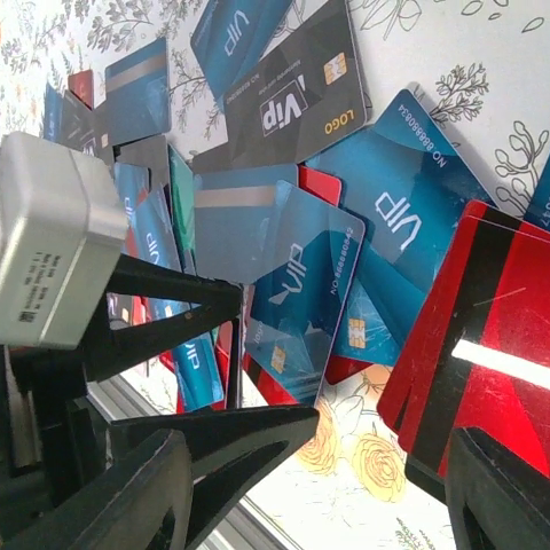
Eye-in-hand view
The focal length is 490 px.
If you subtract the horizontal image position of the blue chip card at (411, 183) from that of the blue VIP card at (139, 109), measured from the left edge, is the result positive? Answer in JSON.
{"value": "no"}
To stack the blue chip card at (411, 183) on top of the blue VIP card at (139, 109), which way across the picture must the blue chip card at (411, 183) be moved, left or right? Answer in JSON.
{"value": "left"}
